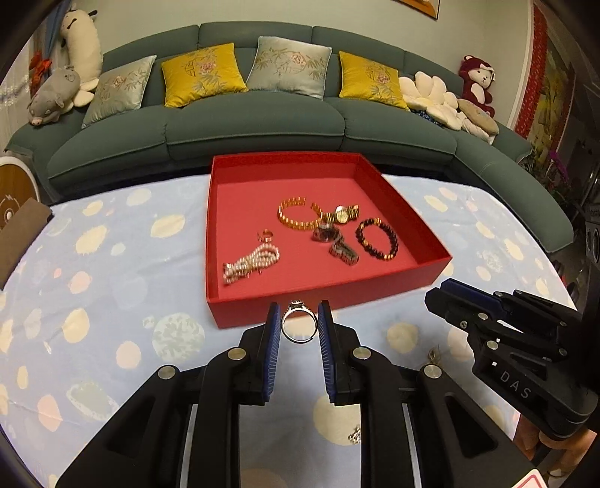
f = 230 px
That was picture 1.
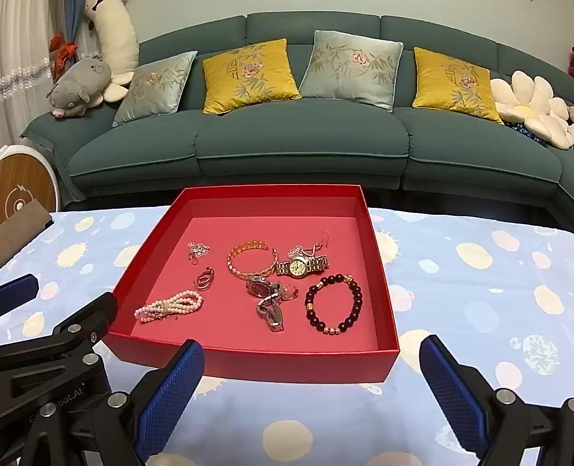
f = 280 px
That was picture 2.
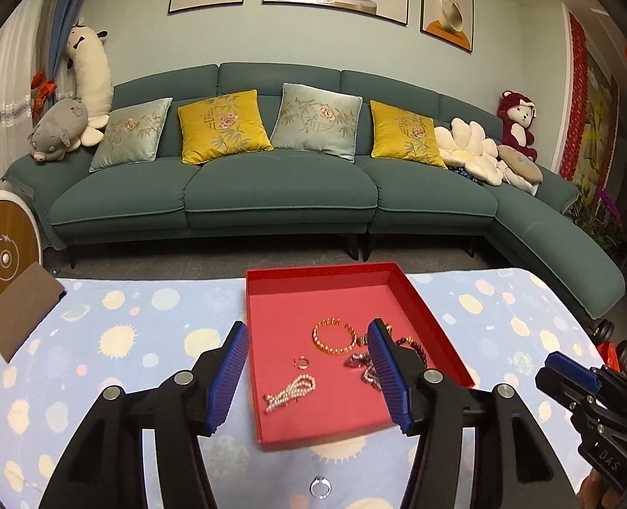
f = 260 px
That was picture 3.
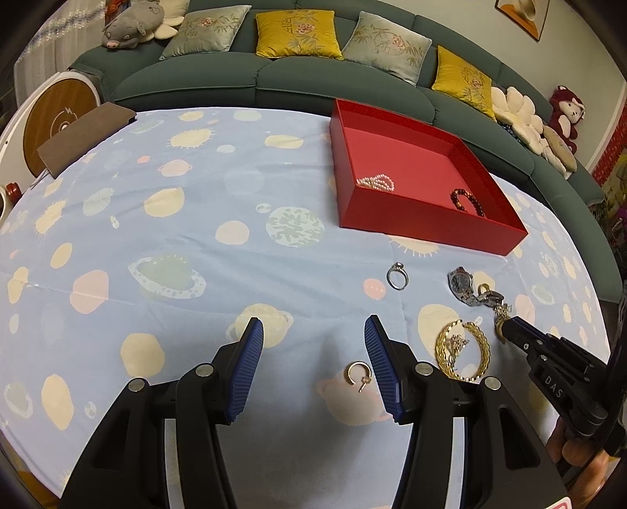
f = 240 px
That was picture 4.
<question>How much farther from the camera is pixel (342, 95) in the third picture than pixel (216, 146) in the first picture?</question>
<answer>42.2 cm</answer>
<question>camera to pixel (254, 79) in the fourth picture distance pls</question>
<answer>68.5 cm</answer>
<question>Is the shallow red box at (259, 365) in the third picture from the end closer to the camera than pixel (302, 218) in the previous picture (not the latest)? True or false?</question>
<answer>True</answer>
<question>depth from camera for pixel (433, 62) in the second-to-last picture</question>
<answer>132.2 cm</answer>
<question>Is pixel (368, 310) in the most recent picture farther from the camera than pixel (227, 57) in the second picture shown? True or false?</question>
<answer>False</answer>
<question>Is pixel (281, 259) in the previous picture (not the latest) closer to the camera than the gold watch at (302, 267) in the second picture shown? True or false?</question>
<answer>False</answer>
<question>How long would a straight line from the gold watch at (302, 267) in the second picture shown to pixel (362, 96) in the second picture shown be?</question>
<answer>104.2 cm</answer>
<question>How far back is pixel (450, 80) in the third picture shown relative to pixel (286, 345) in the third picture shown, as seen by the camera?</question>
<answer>108.0 cm</answer>
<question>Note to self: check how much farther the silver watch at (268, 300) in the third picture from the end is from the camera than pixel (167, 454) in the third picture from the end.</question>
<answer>10.9 cm</answer>
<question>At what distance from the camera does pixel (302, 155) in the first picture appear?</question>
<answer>33.8 cm</answer>
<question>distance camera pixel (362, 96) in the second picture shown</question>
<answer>107.5 cm</answer>
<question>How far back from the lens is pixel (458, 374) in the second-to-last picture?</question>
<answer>25.7 cm</answer>
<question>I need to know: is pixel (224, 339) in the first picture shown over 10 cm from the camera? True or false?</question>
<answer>True</answer>
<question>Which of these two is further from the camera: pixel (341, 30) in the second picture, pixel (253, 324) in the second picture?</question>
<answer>Pixel (341, 30) in the second picture</answer>
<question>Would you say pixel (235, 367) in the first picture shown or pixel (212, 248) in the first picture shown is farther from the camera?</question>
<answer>Pixel (212, 248) in the first picture shown</answer>
